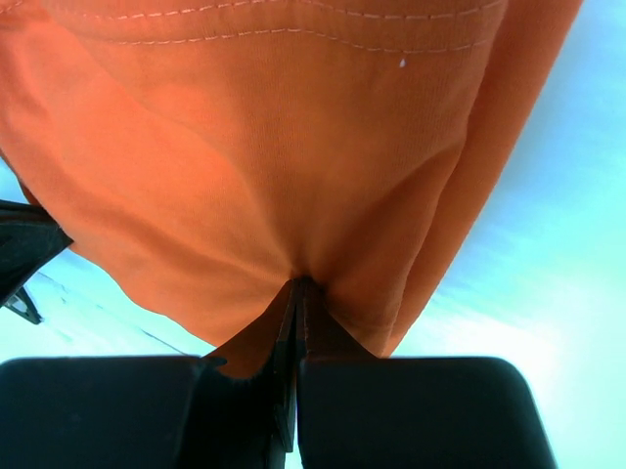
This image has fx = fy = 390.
Q: Compared with the surface at x=196, y=99, is the surface at x=8, y=129 closer to the camera? Answer yes or no.
A: no
Q: Along the viewing direction, how far away is the surface at x=494, y=324? Reply in plain English.
A: 124 mm from the camera.
Q: Find the distance between the surface at x=269, y=34 and the camera. Reply in plain English.
A: Roughly 98 mm from the viewpoint.
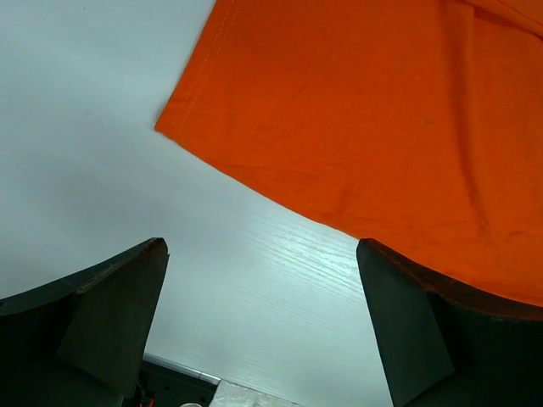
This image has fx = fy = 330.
Q: Along the viewing direction, how far away is the surface at x=112, y=90? Reply in plain English.
A: 253 mm from the camera.
Q: Find the distance between the surface at x=258, y=197 and the camera. Reply in plain English.
A: Roughly 287 mm from the viewpoint.
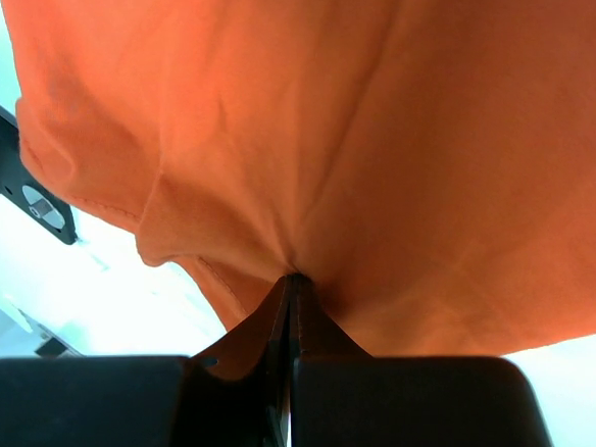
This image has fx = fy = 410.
Q: Along the viewing direction, how far away is the surface at x=488, y=297? Reply in plain English.
A: 111 mm from the camera.
Q: Find the distance between the surface at x=460, y=309 and the camera. Reply in plain English.
A: Roughly 119 mm from the viewpoint.
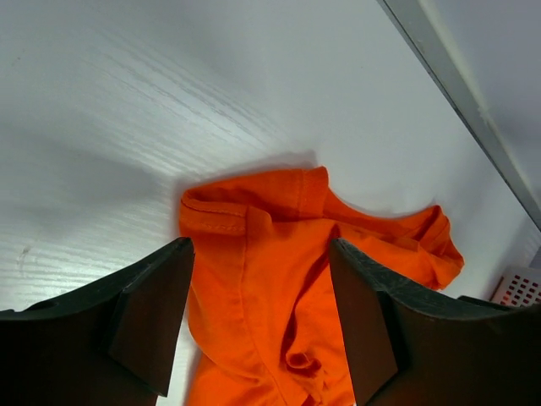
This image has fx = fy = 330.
Q: Along the viewing direction, how far away is the surface at x=489, y=282? Reply in plain English.
A: 543 mm from the camera.
Q: Find the distance between the surface at x=207, y=150 and the camera. Reply in plain English.
A: Roughly 163 mm from the viewpoint.
